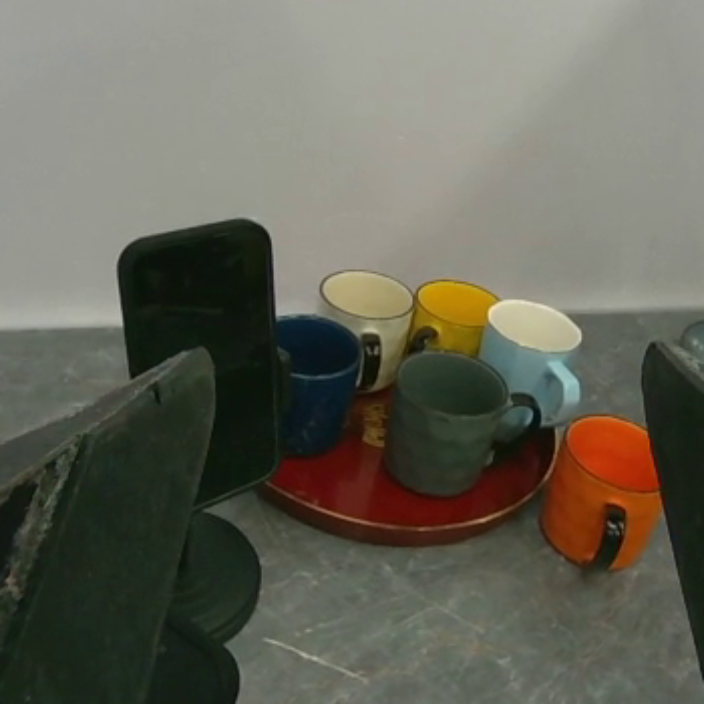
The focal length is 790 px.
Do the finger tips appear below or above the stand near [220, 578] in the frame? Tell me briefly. The finger tips appear above the stand near [220, 578] in the frame.
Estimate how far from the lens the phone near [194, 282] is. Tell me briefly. The phone near [194, 282] sits about 371 millimetres away.
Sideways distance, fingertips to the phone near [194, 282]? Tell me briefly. Something like 112 millimetres to the left.
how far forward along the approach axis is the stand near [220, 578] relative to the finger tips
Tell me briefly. It's 85 millimetres.
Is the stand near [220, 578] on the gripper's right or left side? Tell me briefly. Left, that's it.
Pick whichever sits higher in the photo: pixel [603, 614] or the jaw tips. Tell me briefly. The jaw tips are higher in the photo.
